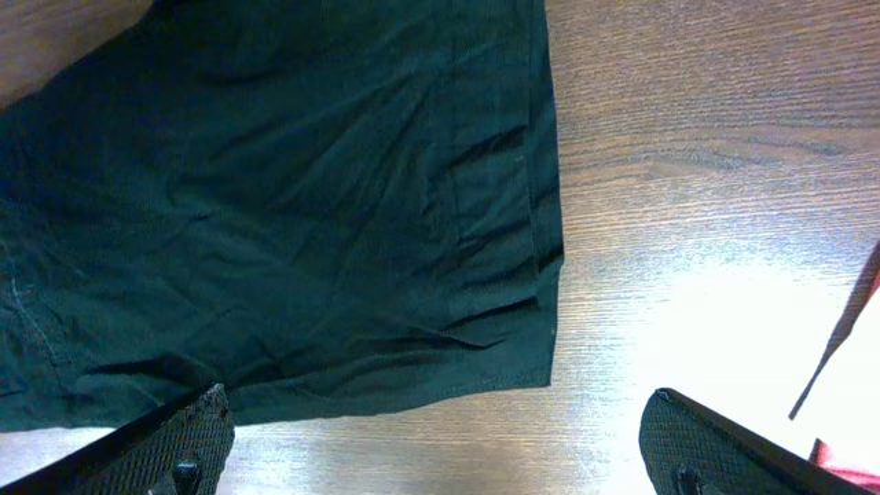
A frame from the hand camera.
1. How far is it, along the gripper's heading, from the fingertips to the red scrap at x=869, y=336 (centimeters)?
14.0cm
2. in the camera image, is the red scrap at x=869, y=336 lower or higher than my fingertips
Higher
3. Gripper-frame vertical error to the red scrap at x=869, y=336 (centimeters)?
8.2cm down
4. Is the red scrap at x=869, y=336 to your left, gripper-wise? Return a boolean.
False
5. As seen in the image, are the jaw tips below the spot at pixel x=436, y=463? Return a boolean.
False
